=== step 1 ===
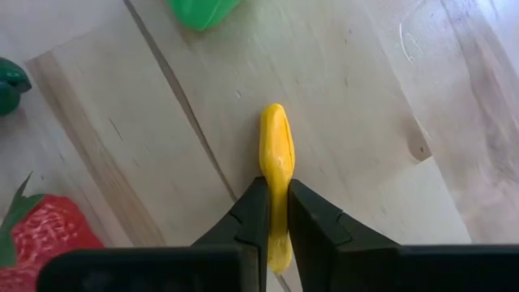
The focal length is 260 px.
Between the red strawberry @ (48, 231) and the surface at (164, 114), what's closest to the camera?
red strawberry @ (48, 231)

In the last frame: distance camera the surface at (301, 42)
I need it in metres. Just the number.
0.104

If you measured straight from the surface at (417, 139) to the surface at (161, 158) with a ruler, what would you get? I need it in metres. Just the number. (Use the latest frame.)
0.107

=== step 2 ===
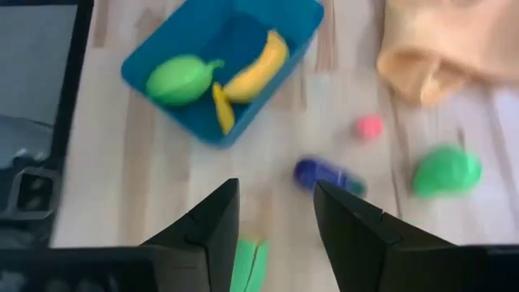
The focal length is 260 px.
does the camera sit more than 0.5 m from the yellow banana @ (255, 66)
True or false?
false

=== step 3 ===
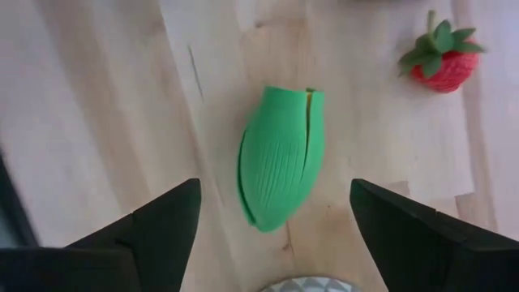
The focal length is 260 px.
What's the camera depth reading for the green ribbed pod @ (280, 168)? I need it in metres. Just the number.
0.139

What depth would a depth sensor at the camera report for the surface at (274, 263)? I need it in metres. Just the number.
0.196

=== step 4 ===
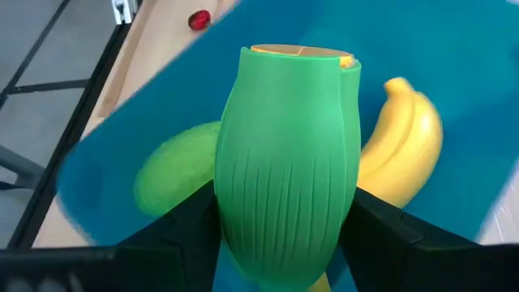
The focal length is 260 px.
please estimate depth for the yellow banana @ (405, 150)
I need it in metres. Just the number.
0.126

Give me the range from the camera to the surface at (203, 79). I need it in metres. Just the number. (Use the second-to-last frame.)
0.175

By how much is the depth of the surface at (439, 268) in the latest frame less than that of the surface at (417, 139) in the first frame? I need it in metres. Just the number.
0.062

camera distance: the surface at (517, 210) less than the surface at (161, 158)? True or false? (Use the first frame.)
false

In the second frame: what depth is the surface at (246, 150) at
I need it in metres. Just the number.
0.294

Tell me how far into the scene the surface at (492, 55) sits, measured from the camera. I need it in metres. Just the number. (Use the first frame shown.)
0.115

